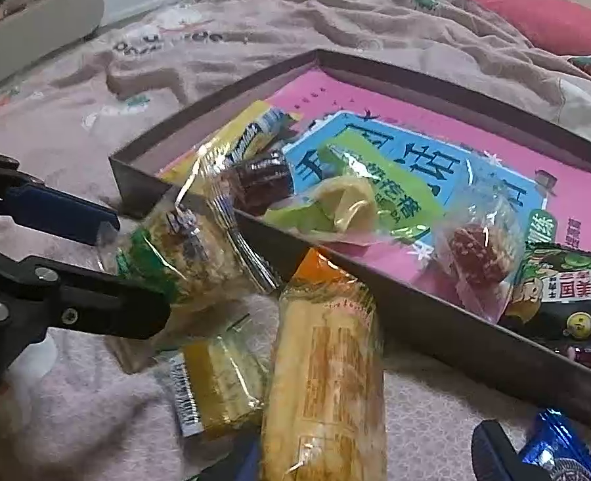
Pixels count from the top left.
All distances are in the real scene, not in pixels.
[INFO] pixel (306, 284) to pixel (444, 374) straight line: 7 centimetres
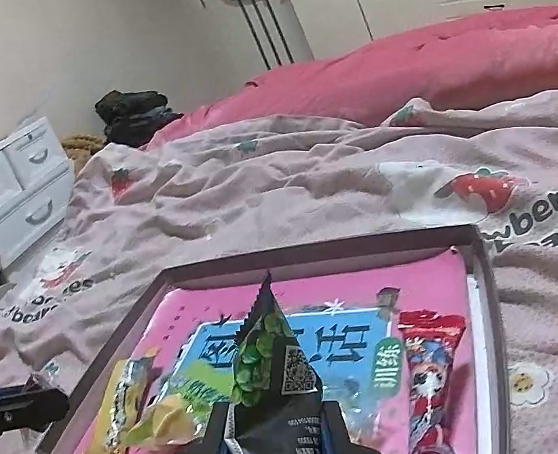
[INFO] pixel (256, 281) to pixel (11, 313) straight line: 39 centimetres
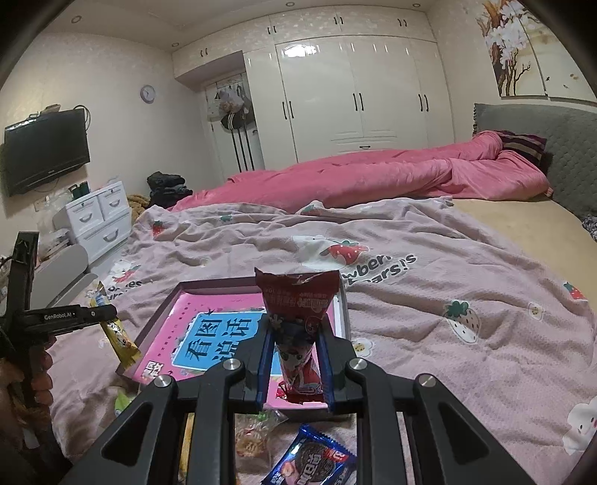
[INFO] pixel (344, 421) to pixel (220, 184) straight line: 368 centimetres
